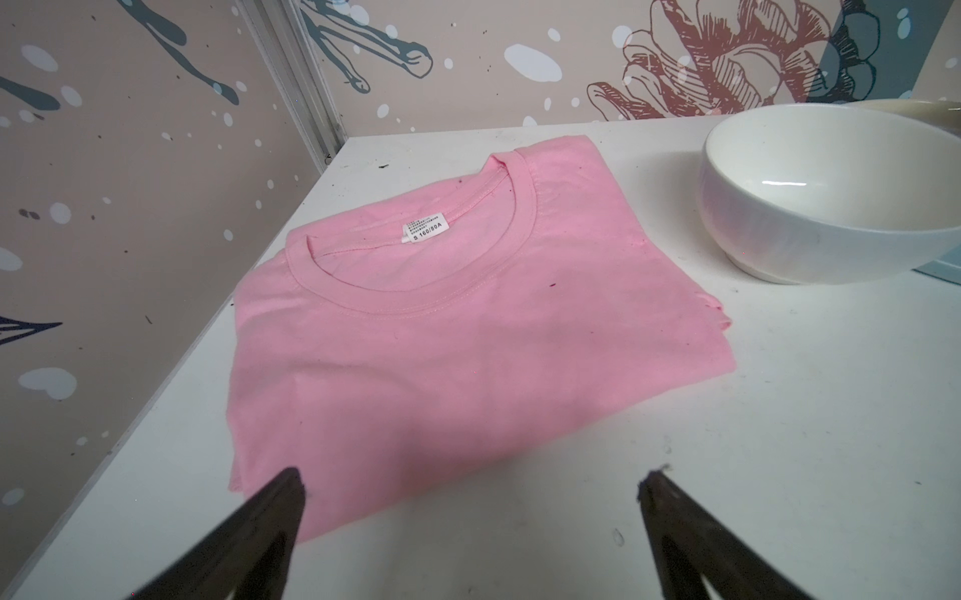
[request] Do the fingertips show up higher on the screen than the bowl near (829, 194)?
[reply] No.
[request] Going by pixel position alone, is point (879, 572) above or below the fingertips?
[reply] Point (879, 572) appears below the fingertips in the camera image.
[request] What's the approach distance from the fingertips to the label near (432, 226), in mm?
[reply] Approximately 190 mm.
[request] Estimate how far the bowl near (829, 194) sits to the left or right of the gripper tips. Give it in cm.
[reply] Around 22 cm right.
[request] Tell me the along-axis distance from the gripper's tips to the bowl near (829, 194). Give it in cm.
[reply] 15 cm ahead.
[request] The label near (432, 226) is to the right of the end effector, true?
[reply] No.
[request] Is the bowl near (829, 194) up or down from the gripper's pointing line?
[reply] The gripper should go up.
